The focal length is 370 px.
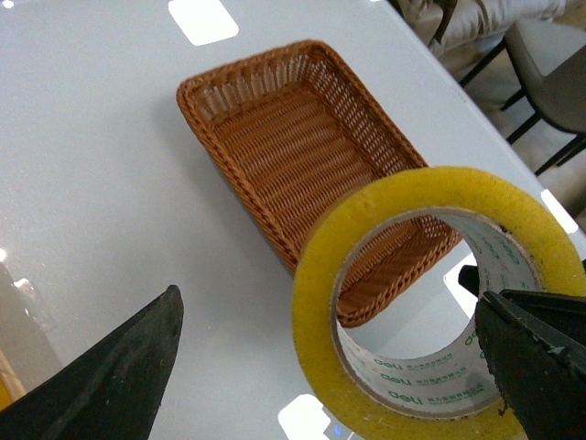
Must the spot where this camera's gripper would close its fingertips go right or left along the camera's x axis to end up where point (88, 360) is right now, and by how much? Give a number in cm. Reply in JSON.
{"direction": "left", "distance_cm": 4.8}

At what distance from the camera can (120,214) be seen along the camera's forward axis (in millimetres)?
423

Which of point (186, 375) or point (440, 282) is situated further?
point (440, 282)

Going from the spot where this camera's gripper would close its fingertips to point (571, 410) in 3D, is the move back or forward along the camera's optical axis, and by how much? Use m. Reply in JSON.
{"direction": "back", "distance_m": 0.033}

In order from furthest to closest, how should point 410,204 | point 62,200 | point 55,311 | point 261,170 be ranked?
point 261,170, point 62,200, point 55,311, point 410,204

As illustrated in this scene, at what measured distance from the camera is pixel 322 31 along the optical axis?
658 mm

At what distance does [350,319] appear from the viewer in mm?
374

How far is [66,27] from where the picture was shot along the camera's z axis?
0.511 m

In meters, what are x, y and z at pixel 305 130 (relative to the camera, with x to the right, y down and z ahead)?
(0.019, -0.136, 0.529)

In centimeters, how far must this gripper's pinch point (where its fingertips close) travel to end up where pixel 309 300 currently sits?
2.3

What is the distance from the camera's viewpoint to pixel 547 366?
74 mm

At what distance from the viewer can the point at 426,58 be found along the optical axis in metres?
0.712

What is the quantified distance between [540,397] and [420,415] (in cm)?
6.1

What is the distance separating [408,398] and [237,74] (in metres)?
0.445

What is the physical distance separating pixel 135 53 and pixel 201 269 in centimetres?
34.0

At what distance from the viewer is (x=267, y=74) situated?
20.09 inches

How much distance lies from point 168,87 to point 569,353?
1.784ft

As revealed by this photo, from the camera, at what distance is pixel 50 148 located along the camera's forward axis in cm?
43.1

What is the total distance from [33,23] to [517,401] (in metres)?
0.663

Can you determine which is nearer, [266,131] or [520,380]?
[520,380]

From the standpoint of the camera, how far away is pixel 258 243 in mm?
451

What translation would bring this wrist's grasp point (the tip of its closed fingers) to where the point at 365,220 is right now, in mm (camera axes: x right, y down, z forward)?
(16, -23, 20)

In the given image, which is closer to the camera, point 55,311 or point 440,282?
point 55,311

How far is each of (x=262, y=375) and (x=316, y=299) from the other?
0.303 m

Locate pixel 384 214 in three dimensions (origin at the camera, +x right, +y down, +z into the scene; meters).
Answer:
(0.031, -0.004, 0.122)

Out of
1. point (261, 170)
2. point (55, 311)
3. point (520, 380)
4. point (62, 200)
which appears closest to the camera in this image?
point (520, 380)

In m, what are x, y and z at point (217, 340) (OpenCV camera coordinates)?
(-0.081, 0.125, 0.394)
